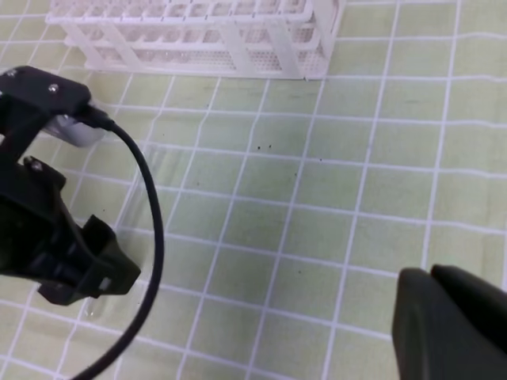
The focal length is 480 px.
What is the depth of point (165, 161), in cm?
40.9
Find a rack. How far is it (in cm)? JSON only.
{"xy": [197, 32], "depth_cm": 39.3}
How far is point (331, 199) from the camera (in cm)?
34.9
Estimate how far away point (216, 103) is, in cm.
41.9
